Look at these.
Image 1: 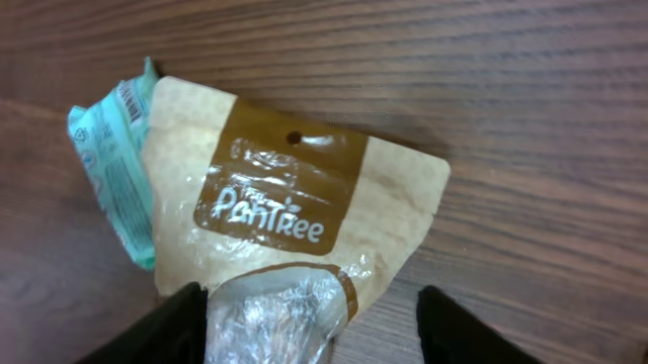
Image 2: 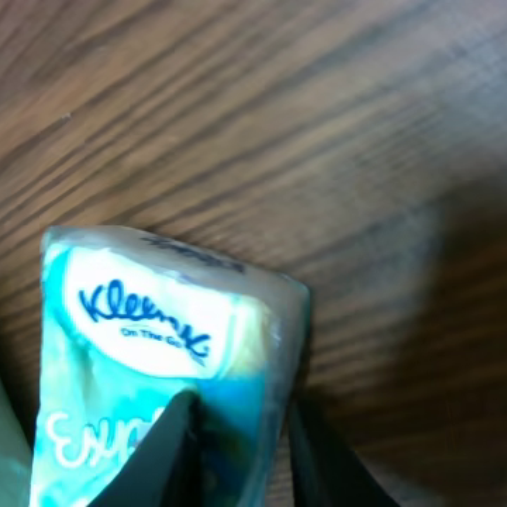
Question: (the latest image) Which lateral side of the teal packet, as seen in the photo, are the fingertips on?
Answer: right

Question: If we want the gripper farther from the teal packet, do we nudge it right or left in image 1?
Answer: right

